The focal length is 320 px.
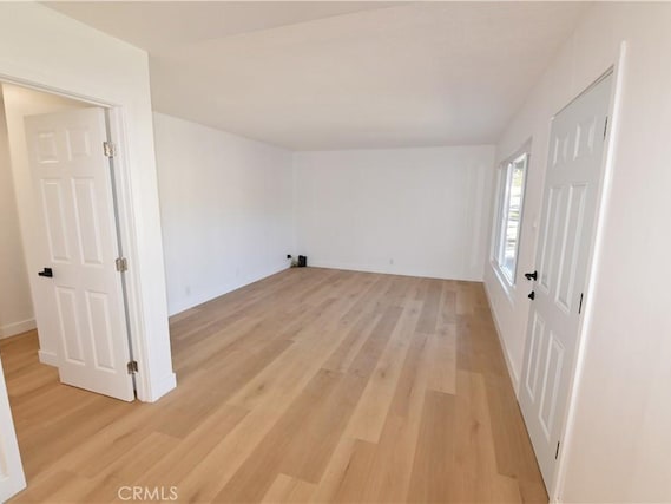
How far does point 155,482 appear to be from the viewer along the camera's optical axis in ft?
5.67

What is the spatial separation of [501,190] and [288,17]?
420 centimetres

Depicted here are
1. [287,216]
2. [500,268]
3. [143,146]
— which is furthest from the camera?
[287,216]

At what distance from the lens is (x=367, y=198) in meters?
6.51

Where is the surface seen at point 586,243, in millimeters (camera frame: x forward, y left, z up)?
(1394, -1114, 36)

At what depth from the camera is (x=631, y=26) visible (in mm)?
1151

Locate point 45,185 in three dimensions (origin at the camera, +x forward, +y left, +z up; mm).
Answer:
(2283, 2060, 468)

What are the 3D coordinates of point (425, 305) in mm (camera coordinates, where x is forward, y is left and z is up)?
(4643, -1316, -780)

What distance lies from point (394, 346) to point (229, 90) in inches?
116

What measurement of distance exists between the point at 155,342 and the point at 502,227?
4.56 meters

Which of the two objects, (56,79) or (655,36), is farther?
(56,79)

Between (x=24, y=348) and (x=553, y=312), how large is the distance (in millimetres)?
4563

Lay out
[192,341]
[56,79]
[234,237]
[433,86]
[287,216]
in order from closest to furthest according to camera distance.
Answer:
1. [56,79]
2. [433,86]
3. [192,341]
4. [234,237]
5. [287,216]

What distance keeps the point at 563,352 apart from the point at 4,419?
281 cm

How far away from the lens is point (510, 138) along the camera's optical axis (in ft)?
12.7

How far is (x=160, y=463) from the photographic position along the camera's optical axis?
1.85 metres

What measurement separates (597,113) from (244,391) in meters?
2.81

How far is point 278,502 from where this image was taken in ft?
5.31

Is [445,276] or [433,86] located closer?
[433,86]

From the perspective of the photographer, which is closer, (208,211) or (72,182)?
(72,182)

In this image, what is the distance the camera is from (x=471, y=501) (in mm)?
1625

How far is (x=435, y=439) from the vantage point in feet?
6.71

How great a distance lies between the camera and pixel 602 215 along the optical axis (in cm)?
127
